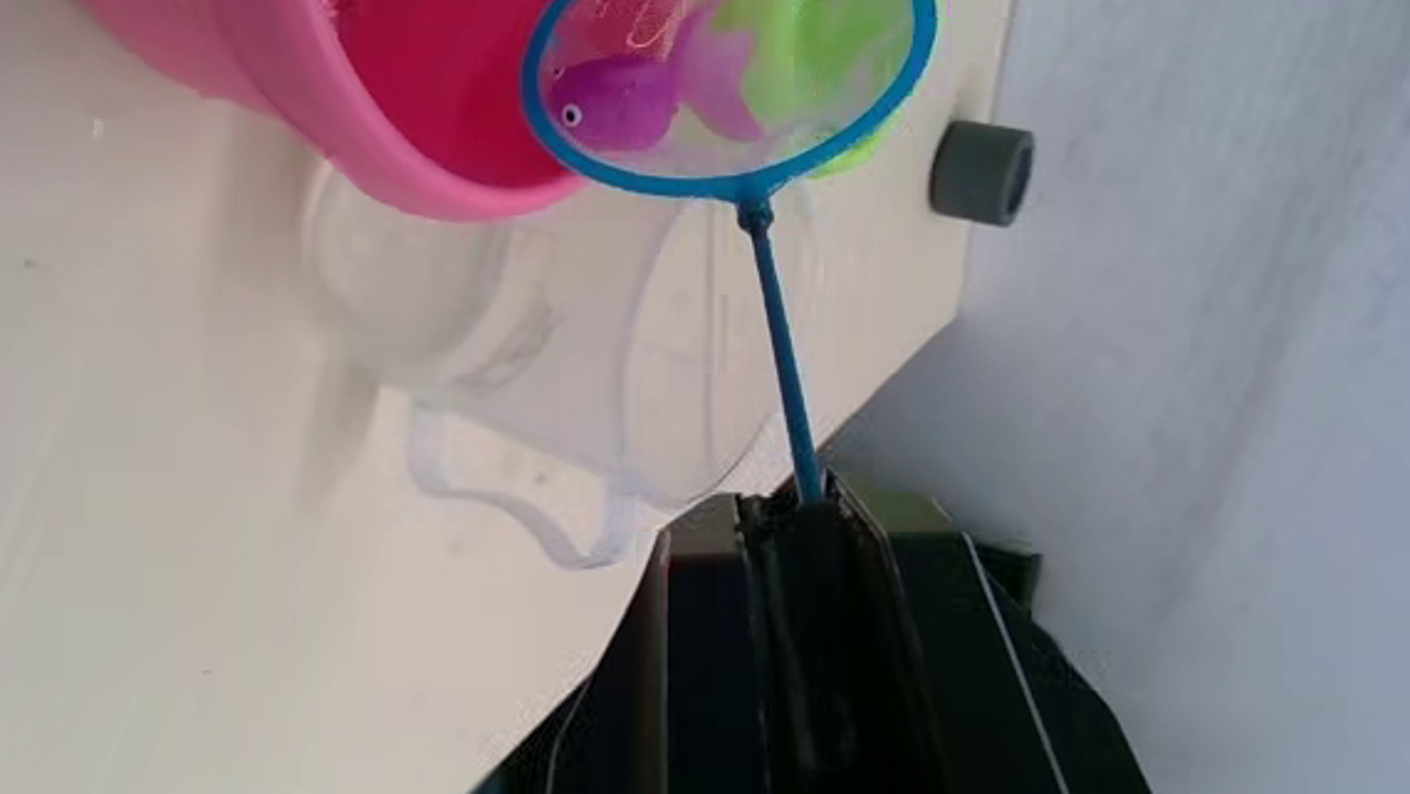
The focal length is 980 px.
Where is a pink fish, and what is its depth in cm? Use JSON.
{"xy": [612, 102], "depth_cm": 17.9}
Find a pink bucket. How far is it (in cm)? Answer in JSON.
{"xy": [295, 21], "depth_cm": 13.7}
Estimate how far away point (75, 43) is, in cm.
18.9
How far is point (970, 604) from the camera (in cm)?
6.6
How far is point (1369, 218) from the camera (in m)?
0.666
